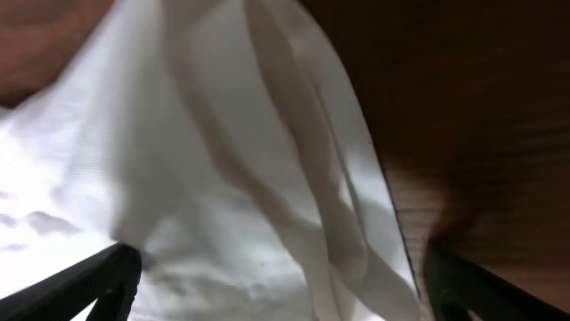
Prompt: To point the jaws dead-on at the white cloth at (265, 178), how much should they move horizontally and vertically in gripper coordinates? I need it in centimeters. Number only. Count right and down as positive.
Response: -0.6, -2.4

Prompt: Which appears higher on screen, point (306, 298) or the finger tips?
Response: the finger tips

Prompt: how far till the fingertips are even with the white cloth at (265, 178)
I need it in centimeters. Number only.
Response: 1.5

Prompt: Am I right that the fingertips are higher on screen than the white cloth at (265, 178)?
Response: no

